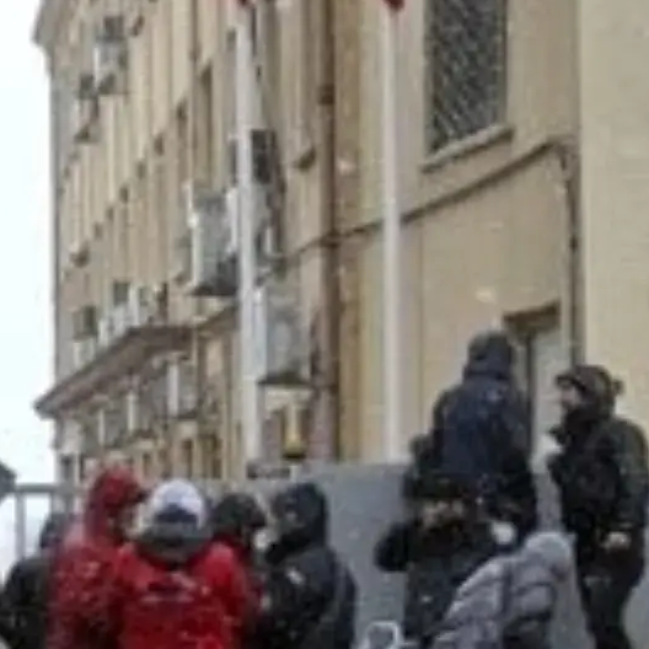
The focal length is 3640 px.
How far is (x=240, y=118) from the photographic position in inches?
992

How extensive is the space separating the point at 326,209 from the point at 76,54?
29644 millimetres

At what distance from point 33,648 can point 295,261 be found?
9.31 m

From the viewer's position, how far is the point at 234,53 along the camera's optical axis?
27657mm

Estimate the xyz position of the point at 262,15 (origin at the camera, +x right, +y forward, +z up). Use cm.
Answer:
(-48, 2791, 237)

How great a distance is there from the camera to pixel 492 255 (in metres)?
20.4

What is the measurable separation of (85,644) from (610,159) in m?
4.35

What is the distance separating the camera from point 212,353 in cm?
3265

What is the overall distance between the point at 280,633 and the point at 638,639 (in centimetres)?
345

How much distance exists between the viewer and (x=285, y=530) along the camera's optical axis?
50.6ft

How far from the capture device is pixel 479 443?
16421mm

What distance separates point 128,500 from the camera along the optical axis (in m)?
15.8

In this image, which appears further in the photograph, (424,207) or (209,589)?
(424,207)

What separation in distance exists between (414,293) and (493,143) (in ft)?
6.83

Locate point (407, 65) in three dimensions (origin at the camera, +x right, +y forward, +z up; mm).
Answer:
(498, 21860, 1553)

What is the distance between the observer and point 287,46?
26550 millimetres

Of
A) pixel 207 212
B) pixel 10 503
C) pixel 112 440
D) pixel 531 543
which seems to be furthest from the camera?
pixel 112 440

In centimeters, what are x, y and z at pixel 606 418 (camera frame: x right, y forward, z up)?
(128, 1646, -43)

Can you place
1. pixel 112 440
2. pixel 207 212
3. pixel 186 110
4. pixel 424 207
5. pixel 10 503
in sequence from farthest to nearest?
pixel 112 440 > pixel 186 110 > pixel 207 212 > pixel 424 207 > pixel 10 503

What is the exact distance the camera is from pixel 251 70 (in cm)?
2547

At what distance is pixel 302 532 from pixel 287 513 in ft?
0.39

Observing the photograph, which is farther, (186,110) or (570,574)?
(186,110)

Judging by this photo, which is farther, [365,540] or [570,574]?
[365,540]
